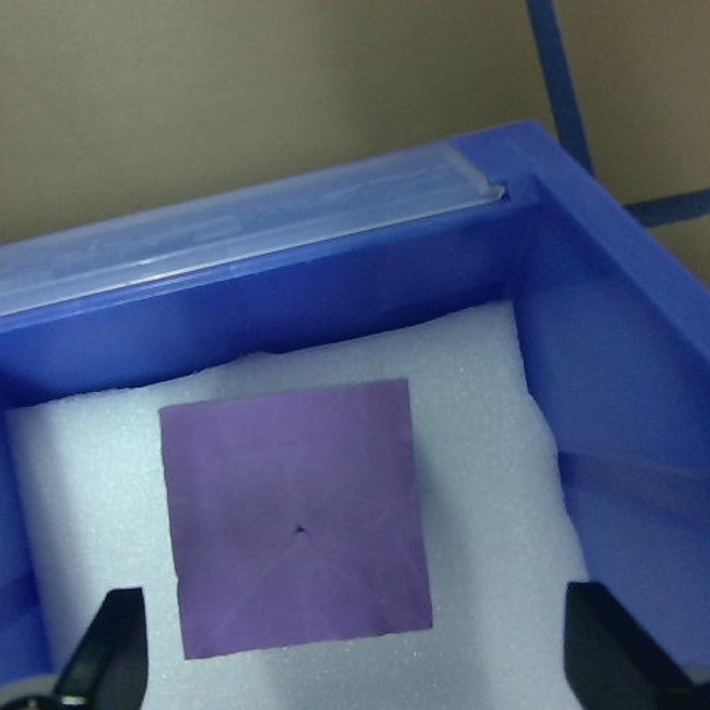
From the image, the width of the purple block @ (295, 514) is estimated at 57 mm.
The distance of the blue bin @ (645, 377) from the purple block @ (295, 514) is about 85 mm.
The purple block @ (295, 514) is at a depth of 158 mm.
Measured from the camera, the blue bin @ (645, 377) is 153 mm away.
